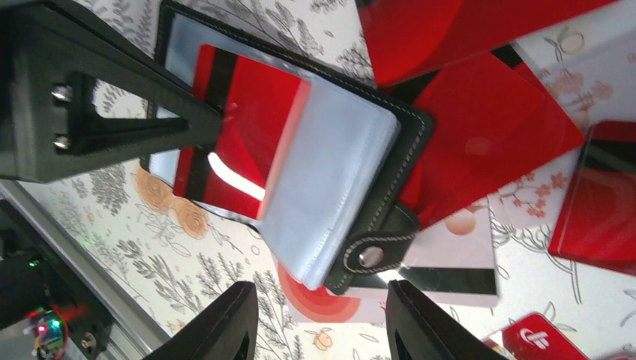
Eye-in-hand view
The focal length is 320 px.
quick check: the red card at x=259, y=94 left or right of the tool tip The answer is left.
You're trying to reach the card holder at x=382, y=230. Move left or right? Right, as far as I can tell.
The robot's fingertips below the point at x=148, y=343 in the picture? No.
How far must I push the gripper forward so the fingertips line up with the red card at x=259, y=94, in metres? That'd be 0.089 metres.
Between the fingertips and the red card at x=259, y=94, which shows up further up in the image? In the image, the red card at x=259, y=94 appears further up.
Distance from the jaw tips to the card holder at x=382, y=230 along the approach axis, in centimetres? About 5.0 centimetres.
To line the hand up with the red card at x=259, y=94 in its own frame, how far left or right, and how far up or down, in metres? Move the gripper 0.034 metres to the left and 0.043 metres up.
